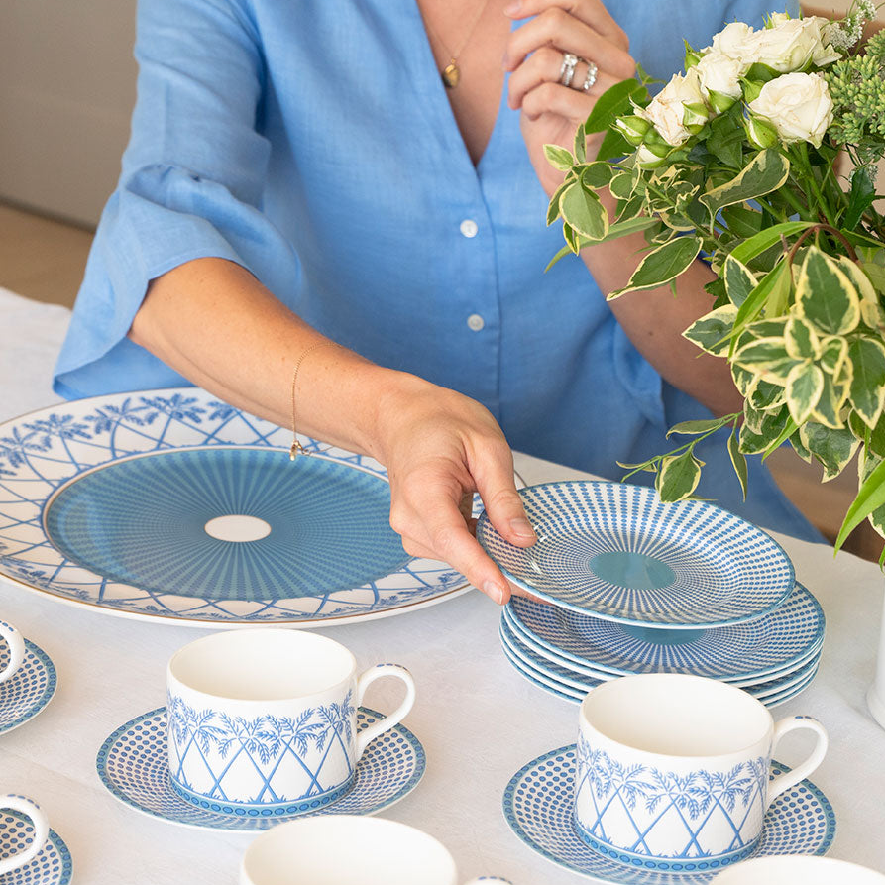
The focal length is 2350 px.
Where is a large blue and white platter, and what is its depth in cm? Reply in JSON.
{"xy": [180, 515], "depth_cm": 127.1}
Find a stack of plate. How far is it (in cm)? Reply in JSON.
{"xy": [652, 594], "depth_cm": 115.6}
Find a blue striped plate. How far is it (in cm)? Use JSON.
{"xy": [643, 557], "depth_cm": 119.8}
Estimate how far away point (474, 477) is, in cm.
119.3
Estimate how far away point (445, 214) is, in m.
1.530
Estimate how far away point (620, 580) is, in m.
1.165
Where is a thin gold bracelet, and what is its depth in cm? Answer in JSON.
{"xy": [294, 398], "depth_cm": 131.1}
